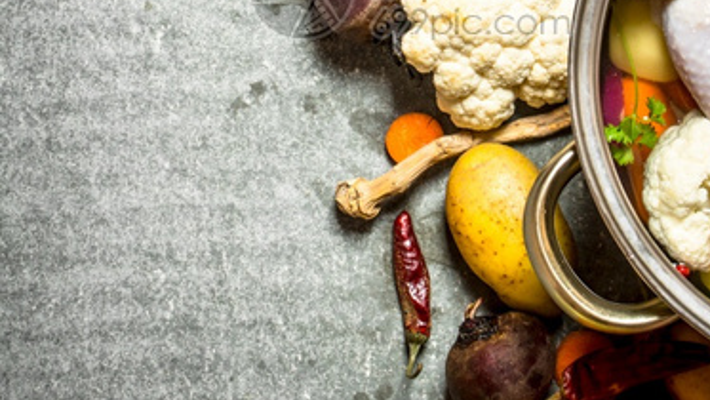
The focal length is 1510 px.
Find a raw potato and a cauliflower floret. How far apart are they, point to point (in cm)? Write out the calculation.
Raw potato: pixel (499, 223), depth ~ 74.6 cm
Cauliflower floret: pixel (492, 35), depth ~ 76.0 cm
Difference in the image plane ~ 9.3 cm
Depth difference = 76.0 - 74.6 = 1.4 cm
Distance = sqrt(difference in the image plane**2 + depth difference**2) = sqrt(9.3**2 + 1.4**2) = 9.4 cm
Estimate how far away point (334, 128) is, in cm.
79.7
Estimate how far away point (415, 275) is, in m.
0.778
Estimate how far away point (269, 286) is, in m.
0.792
